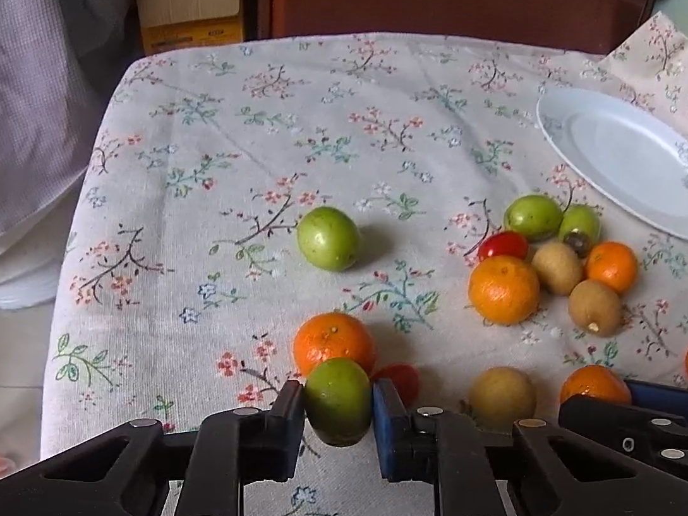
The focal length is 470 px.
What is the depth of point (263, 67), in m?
0.376
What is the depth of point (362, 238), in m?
0.254
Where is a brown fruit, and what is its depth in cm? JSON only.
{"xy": [595, 307], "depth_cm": 21.1}
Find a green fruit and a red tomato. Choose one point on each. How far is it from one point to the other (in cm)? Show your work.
Green fruit: at (328, 239), depth ≈ 22.1 cm
Red tomato: at (504, 242), depth ≈ 23.8 cm
Offset across the image ≈ 9.1 cm
Depth offset = 23.8 - 22.1 = 1.7 cm
Total distance = √(offset across the image² + depth offset²) = √(9.1² + 1.7²) = 9.3 cm
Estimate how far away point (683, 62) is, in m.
0.394
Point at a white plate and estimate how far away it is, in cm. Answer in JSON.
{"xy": [630, 156], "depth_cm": 34.5}
